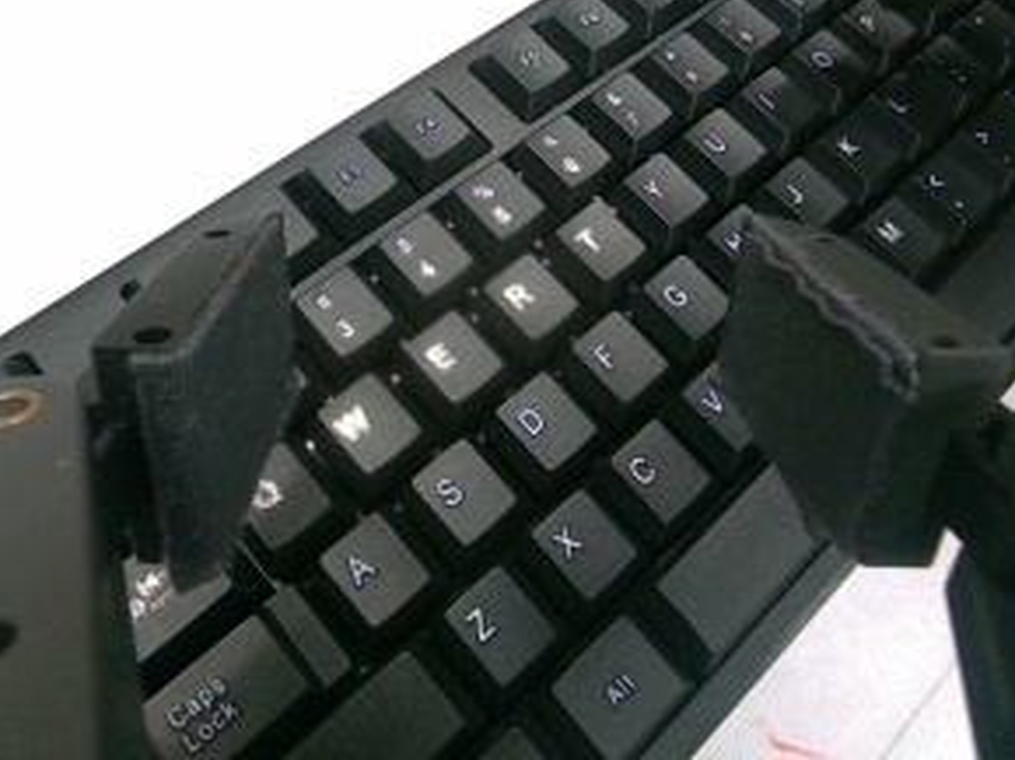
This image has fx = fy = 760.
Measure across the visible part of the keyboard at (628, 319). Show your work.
Actual size ≈ 12.9 cm
Edge pixels: (459, 51), (812, 611)
Size in the image = √((812 - 459)² + (611 - 51)²) = 662 px
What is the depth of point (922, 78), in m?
0.171
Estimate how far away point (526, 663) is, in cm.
11.7
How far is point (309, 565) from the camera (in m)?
0.122
